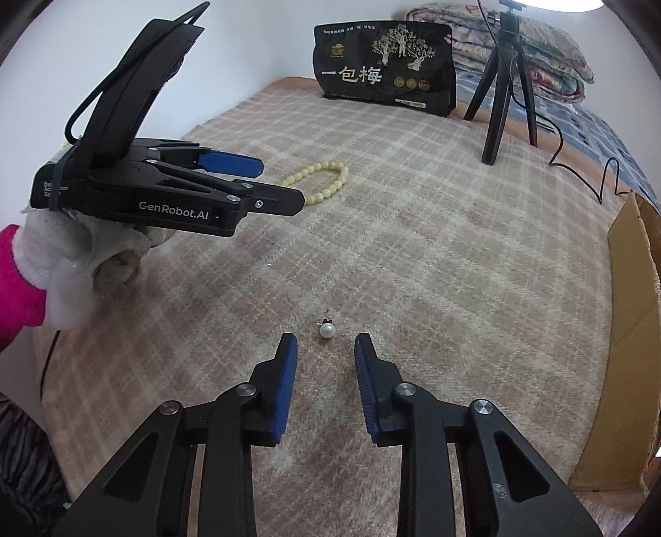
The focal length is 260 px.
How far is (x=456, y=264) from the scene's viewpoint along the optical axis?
0.155 meters

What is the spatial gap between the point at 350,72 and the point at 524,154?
0.289 m

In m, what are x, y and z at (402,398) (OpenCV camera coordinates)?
(0.023, 0.041, 0.072)

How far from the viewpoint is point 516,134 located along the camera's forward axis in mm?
270

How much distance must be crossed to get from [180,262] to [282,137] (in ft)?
0.661

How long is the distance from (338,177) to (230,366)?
0.177 metres

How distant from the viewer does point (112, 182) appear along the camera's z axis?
78 mm

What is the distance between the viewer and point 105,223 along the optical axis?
11.0 cm

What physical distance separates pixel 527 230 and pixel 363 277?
14.5cm

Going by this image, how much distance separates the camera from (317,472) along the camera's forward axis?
95 mm

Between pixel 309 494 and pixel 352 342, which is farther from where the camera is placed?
pixel 352 342

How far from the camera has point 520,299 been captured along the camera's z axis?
0.132 metres

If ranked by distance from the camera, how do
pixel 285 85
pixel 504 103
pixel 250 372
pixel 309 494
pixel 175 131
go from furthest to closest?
pixel 285 85
pixel 175 131
pixel 504 103
pixel 250 372
pixel 309 494

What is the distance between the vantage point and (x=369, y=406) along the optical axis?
0.078 meters

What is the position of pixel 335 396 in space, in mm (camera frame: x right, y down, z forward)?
(3, 63, 118)

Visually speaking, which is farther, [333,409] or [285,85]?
[285,85]

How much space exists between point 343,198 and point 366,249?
0.193 ft

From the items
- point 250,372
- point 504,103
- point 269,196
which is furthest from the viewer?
point 504,103

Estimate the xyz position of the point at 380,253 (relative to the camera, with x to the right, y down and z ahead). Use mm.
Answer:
(33, -10, 168)

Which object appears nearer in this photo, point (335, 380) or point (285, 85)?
point (335, 380)

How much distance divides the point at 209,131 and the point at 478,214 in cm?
42.4

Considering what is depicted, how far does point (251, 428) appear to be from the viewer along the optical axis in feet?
0.205

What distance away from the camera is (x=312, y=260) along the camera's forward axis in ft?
0.562
